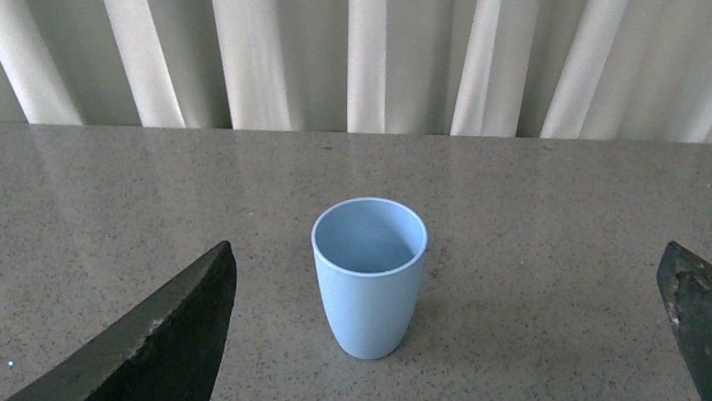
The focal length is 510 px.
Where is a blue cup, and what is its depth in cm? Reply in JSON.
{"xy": [368, 241], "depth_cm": 39.0}
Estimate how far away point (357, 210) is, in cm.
37.7
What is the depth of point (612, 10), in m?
0.556
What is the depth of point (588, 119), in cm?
66.1
